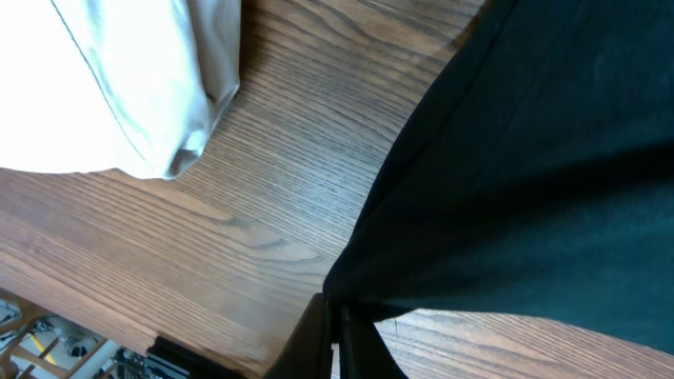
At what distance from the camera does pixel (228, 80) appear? Depth: 0.150 metres.
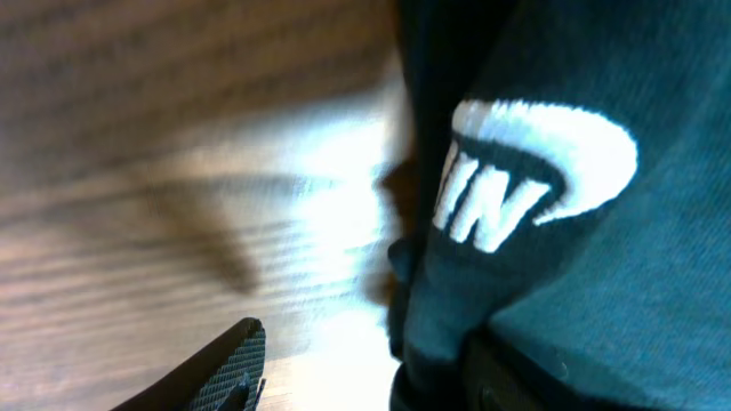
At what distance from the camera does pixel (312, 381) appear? Depth: 0.137 metres.
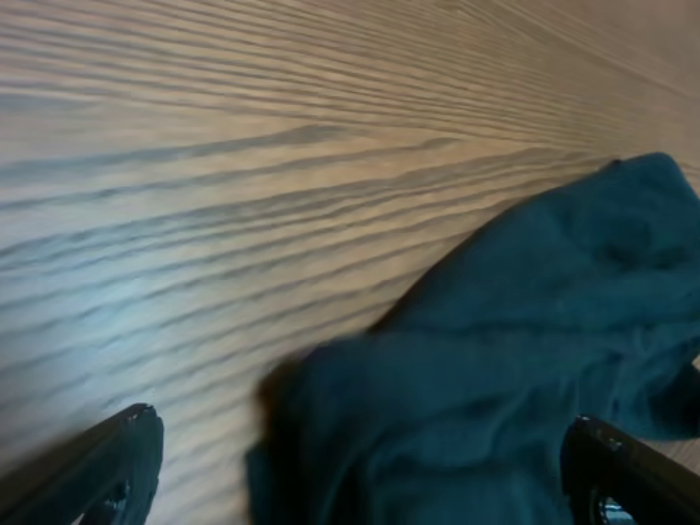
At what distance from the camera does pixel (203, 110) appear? Depth: 0.162 metres.
